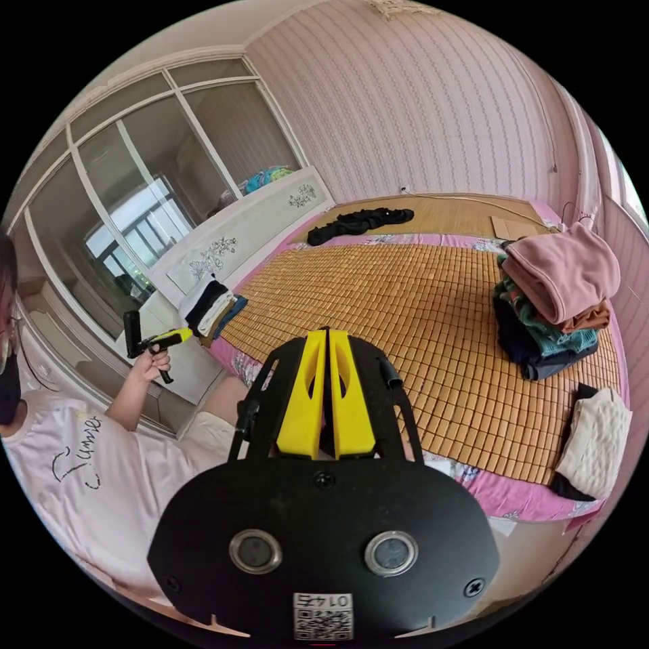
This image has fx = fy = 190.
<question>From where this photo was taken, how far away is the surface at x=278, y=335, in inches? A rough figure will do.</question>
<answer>32 inches, roughly.</answer>
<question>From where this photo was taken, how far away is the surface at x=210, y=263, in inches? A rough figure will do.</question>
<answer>50 inches, roughly.</answer>
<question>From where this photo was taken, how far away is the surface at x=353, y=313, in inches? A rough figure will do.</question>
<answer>29 inches, roughly.</answer>
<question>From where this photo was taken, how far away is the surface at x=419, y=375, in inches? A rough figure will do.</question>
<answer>18 inches, roughly.</answer>
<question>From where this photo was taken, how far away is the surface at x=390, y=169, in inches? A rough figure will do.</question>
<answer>56 inches, roughly.</answer>
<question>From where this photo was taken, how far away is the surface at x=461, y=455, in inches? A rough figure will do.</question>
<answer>12 inches, roughly.</answer>
